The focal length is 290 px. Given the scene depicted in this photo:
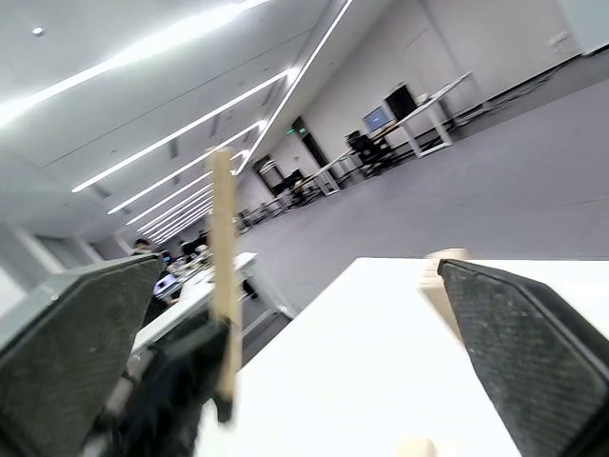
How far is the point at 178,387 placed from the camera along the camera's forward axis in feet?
0.42

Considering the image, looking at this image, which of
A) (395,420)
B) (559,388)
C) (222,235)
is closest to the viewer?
(559,388)

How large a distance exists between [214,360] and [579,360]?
13.3cm

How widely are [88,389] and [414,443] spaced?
335mm

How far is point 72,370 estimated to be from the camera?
2.38 inches

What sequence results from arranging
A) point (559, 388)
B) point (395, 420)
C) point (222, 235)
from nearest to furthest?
1. point (559, 388)
2. point (222, 235)
3. point (395, 420)

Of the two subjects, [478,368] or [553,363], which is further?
[478,368]

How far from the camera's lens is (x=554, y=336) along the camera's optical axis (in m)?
0.06

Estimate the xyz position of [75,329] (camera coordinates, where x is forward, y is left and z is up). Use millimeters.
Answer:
(61, 48, -18)

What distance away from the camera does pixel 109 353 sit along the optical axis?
0.07 meters

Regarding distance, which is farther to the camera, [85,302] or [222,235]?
[222,235]

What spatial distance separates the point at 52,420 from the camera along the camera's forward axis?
0.181ft

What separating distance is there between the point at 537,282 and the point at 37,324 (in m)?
0.10

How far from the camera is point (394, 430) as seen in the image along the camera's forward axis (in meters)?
0.34

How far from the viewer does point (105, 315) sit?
0.229ft

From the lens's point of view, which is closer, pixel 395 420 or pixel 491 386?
pixel 491 386

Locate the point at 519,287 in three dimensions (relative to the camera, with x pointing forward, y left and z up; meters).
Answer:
(0.064, -0.048, -0.009)

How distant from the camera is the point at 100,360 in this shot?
0.226 ft

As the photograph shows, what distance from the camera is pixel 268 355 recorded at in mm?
704

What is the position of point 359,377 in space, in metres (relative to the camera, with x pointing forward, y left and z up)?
(0.457, -0.088, -0.210)

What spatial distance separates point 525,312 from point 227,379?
14.1 centimetres

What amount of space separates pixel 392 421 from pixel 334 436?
8.5cm

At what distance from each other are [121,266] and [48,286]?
0.054 ft
